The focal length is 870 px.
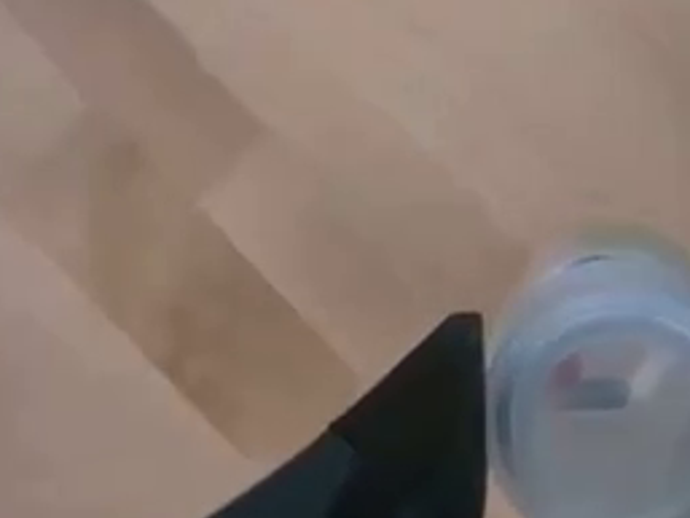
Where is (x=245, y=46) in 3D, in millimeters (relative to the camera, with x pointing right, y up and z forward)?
(-33, 73, 310)

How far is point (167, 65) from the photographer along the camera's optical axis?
31.3 cm

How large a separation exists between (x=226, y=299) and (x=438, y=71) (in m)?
0.107

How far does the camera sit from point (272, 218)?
30.9 centimetres

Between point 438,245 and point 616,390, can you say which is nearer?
point 616,390

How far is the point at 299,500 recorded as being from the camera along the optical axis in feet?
0.217

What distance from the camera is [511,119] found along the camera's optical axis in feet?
0.989

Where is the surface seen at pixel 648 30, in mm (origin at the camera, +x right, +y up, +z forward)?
(109, 83, 297)

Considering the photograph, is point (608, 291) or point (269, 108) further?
point (269, 108)

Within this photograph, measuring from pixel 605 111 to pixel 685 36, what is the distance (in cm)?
4.2

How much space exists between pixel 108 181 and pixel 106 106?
2.6 centimetres

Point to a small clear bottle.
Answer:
[616,398]

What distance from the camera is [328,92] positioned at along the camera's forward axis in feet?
1.010

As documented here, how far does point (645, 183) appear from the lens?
29.7 centimetres

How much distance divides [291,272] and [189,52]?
8.3cm

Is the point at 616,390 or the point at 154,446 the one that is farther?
the point at 154,446

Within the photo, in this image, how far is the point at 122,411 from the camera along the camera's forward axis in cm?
31.4

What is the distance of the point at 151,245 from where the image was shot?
1.027 ft
